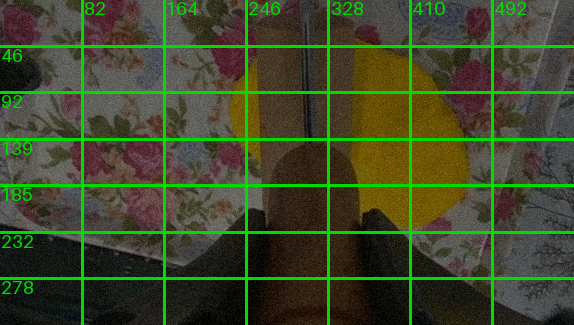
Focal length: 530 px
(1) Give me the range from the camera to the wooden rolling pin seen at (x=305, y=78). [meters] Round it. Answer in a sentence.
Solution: The estimated depth of the wooden rolling pin seen at (x=305, y=78) from the camera is 0.20 metres.
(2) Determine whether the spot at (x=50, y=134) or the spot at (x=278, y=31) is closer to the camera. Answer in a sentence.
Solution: Between the spot at (x=50, y=134) and the spot at (x=278, y=31), the one that comes first in depth is the spot at (x=278, y=31).
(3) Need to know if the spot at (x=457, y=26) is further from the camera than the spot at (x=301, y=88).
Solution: Yes.
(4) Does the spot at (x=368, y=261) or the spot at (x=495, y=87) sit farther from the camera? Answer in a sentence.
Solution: Of the spot at (x=368, y=261) and the spot at (x=495, y=87), the camera is farther from the spot at (x=495, y=87).
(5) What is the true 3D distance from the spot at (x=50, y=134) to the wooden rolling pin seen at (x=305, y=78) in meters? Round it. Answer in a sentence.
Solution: As the crow flies, the spot at (x=50, y=134) to the wooden rolling pin seen at (x=305, y=78) is 0.21 metres.
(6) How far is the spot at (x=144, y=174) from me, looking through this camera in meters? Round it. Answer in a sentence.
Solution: The range from the camera to the spot at (x=144, y=174) is 0.32 metres.
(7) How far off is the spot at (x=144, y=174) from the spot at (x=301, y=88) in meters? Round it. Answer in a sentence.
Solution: Between the spot at (x=301, y=88) and the spot at (x=144, y=174), the distance is 0.16 metres.
